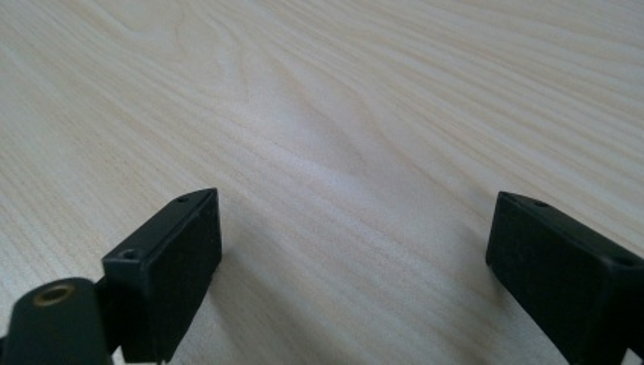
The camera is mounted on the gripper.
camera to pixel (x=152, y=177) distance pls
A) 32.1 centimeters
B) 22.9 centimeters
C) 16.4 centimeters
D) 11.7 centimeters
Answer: D)
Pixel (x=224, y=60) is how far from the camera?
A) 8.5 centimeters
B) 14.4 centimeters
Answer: B)
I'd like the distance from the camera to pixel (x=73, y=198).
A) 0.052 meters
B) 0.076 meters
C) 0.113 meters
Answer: C)
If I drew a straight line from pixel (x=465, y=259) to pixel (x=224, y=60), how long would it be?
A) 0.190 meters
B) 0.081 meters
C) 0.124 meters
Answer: C)
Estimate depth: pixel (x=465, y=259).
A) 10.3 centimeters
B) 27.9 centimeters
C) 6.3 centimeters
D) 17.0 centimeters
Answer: A)
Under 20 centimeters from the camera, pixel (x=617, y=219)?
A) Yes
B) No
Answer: A)
